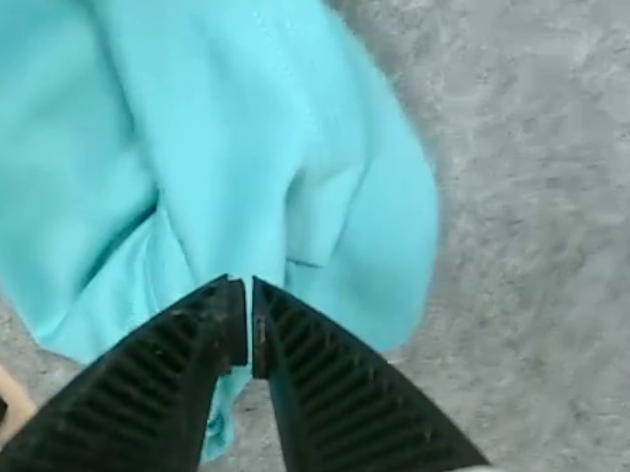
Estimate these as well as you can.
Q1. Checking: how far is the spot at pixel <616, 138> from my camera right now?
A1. 215 millimeters

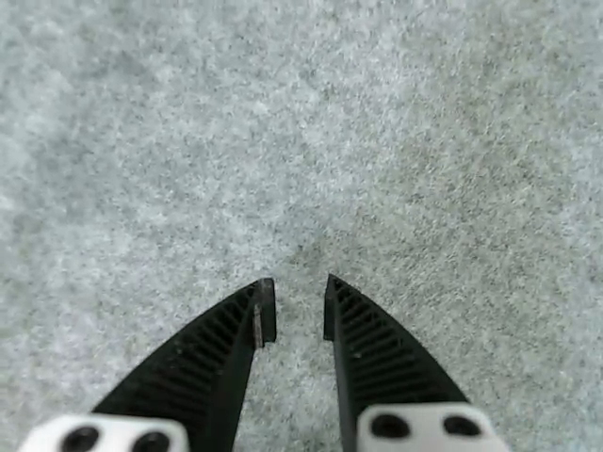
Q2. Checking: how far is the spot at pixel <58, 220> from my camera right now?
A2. 131 millimeters

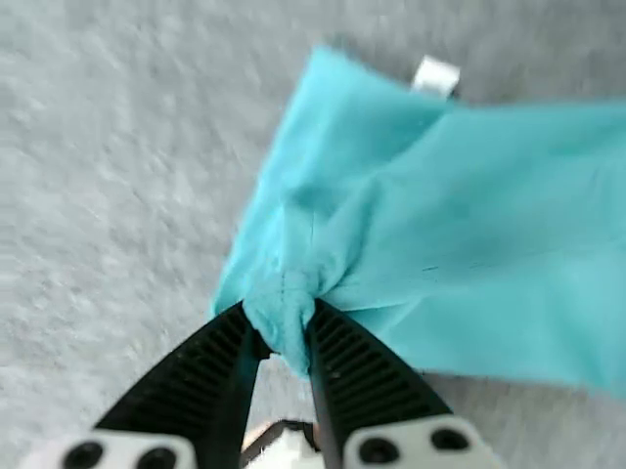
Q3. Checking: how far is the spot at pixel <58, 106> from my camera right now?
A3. 163 millimeters

